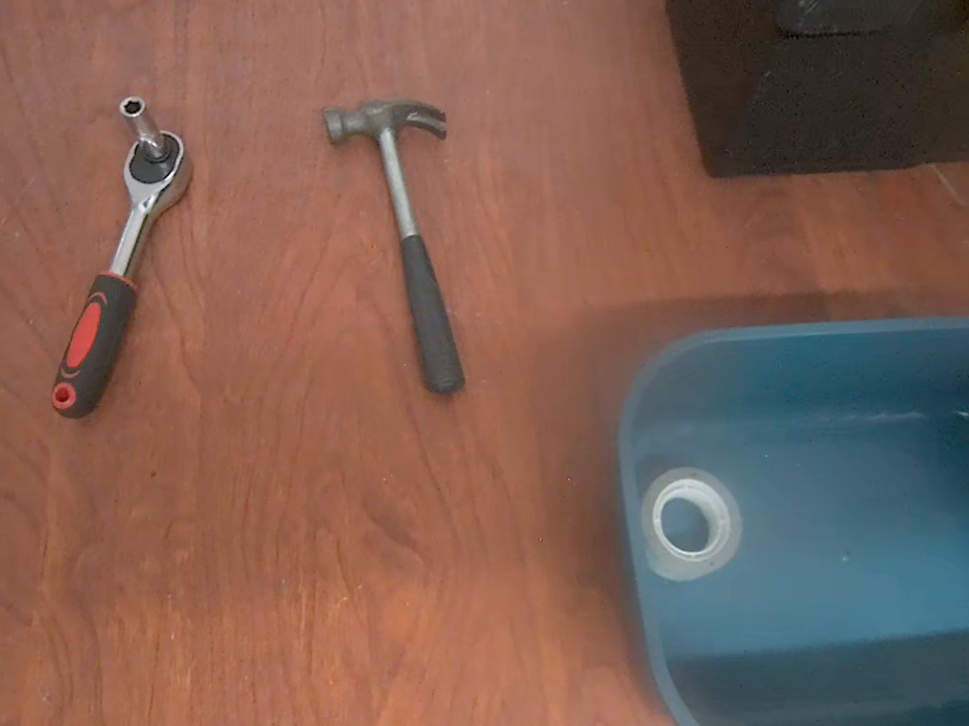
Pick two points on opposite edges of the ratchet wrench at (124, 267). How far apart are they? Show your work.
Physical size ~ 14.2 cm
Opposite edges: (90, 411), (158, 128)
Size in pixels = sqrt((158 - 90)**2 + (411 - 128)**2) = 291 px
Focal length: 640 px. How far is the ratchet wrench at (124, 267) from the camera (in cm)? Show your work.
Depth = focal length * physical size / size in pixels = 640 * 14.2 / 291 = 31.2 cm
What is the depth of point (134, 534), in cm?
29.0
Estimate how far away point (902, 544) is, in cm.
31.3
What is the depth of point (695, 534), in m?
0.30
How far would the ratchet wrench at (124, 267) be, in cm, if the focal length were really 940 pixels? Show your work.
Depth = focal length * physical size / size in pixels = 940 * 14.2 / 291 = 45.9 cm
